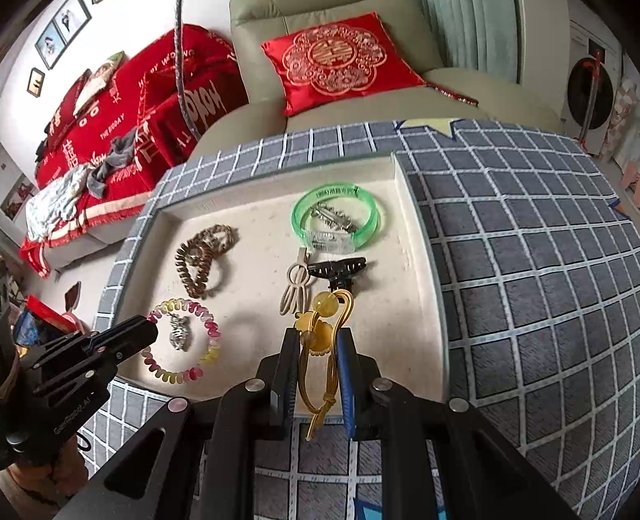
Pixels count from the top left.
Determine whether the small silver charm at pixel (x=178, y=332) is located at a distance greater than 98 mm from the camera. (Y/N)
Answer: Y
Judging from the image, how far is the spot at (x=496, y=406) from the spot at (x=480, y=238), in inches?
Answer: 5.2 in
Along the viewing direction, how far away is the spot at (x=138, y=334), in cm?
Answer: 14.0 cm
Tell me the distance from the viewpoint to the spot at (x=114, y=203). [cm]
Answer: 84.9 cm
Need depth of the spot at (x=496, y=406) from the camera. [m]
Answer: 0.115 m
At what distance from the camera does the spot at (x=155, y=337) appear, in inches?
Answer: 6.0 in
